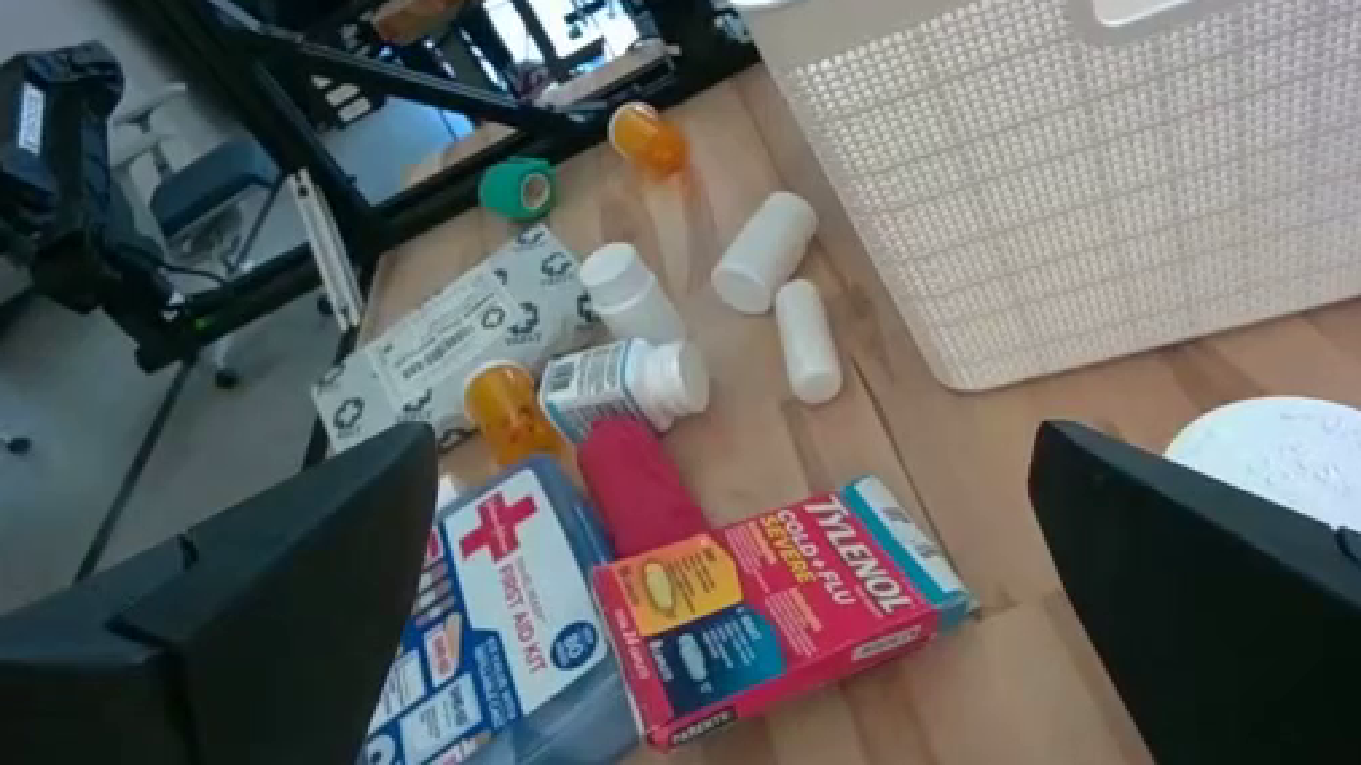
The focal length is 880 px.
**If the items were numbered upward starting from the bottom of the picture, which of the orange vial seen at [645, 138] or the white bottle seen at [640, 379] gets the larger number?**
the orange vial

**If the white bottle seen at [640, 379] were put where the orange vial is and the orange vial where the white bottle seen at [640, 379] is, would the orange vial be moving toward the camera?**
yes

